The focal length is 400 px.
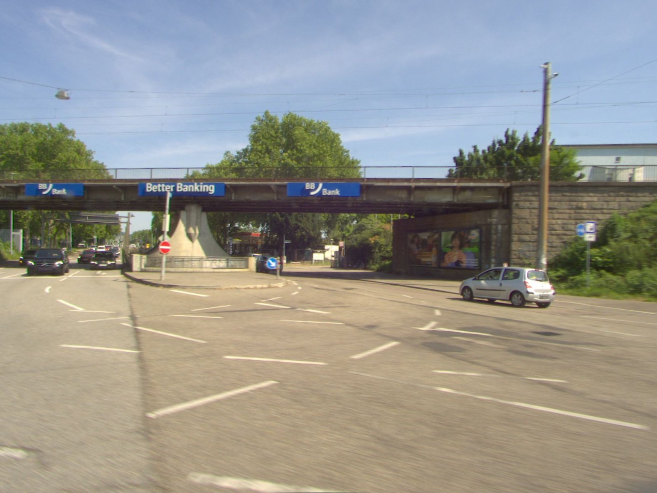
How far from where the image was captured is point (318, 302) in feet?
42.8

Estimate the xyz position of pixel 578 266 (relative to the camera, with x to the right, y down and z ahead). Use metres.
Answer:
(14.13, 1.07, 23.17)

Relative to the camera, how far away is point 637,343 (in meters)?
7.95

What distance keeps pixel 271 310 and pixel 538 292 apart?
9.56 meters

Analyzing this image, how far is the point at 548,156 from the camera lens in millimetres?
21641

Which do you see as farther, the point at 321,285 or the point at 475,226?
the point at 475,226

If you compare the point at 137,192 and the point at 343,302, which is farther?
the point at 137,192

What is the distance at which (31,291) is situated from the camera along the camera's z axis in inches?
579

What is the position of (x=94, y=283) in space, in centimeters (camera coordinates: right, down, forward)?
(-1098, 166, 1855)

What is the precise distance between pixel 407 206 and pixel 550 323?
21.4 m

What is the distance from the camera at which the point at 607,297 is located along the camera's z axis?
19.0 m

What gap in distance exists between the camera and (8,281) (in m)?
18.2

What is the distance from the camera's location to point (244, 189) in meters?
29.6

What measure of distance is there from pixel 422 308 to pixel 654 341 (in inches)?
226

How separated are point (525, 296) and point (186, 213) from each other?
23.4 m

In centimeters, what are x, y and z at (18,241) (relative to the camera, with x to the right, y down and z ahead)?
(-4249, -62, 5401)

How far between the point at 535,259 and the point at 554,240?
1617mm

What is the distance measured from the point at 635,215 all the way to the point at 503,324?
1982 cm

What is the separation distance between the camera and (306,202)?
32503 mm

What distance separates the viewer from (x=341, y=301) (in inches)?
535

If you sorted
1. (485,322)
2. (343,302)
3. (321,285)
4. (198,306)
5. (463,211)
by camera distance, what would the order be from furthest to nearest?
(463,211) > (321,285) > (343,302) > (198,306) > (485,322)

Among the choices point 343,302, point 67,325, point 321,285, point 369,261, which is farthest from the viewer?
point 369,261

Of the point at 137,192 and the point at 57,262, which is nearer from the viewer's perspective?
the point at 57,262
